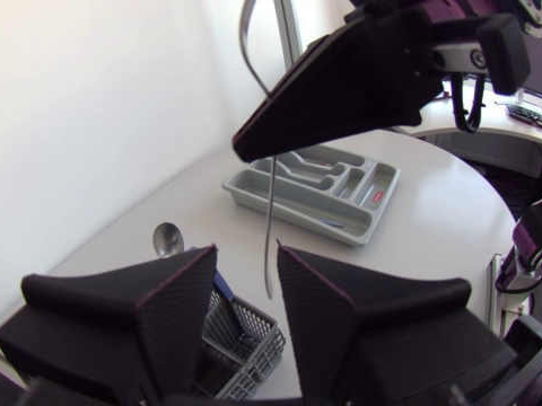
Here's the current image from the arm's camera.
Q: How much extra distance from the camera does the surface at (67, 100) have compared with the surface at (444, 296)?
A: 403 millimeters
Q: Of the surface at (192, 29) and the surface at (251, 336), which sits deeper in the scene?
A: The surface at (192, 29)
Q: Given the surface at (460, 186) and the surface at (328, 132), return the one farther from the camera.
A: The surface at (460, 186)
Q: The surface at (276, 360) and the surface at (67, 100): distance?
A: 705 millimeters
Q: does the surface at (276, 360) sit further than 100 millimeters away from the lens
A: Yes
